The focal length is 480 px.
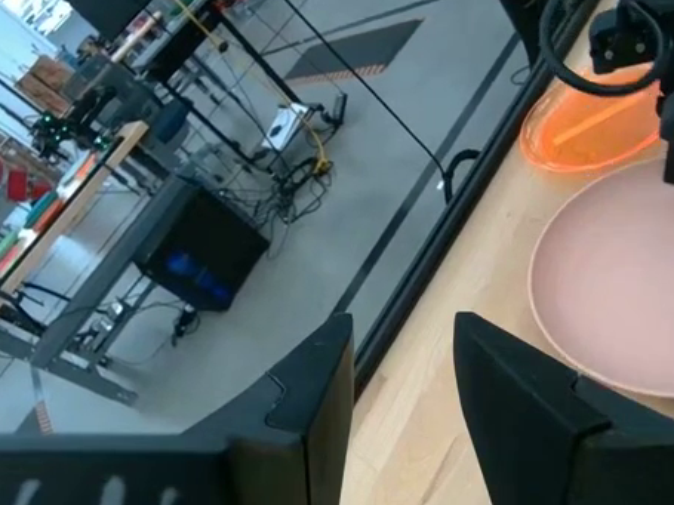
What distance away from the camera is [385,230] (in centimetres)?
215.3

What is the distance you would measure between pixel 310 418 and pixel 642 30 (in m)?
0.362

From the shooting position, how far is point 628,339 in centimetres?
34.2

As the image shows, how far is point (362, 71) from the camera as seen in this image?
3.376 metres

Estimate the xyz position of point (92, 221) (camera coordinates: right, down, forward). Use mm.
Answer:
(-1868, -237, 3745)

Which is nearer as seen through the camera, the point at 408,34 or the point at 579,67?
the point at 579,67

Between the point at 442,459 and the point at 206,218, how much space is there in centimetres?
232.2

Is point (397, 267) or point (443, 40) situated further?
point (443, 40)

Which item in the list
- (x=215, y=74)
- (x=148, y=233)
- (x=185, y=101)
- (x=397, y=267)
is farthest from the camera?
(x=215, y=74)

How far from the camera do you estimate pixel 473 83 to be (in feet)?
7.925

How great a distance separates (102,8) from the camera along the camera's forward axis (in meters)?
2.422

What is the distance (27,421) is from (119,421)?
4.252 ft

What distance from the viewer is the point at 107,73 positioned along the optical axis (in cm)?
302.6

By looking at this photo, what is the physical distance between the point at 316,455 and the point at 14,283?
226.5 centimetres

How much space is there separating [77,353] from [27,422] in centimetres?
101.8

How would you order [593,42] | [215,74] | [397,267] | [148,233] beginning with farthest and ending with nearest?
[215,74], [148,233], [397,267], [593,42]

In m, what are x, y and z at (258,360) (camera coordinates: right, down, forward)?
(-0.352, 0.489, 2.182)

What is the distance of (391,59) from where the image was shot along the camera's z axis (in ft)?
10.450

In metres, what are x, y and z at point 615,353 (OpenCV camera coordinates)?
(0.206, 0.074, 0.343)

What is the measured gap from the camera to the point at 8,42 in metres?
3.587

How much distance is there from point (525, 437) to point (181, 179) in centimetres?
270.8

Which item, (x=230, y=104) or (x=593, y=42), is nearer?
(x=593, y=42)

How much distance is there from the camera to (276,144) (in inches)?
124.70
